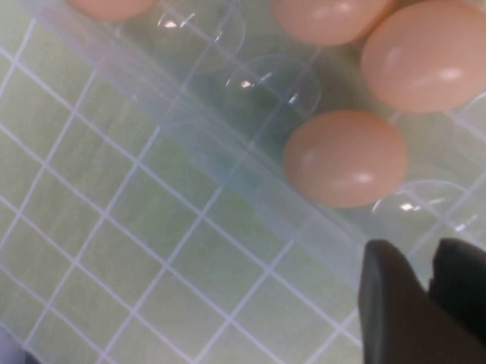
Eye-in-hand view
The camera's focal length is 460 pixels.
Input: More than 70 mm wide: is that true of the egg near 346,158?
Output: No
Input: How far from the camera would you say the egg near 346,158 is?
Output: Approximately 194 mm
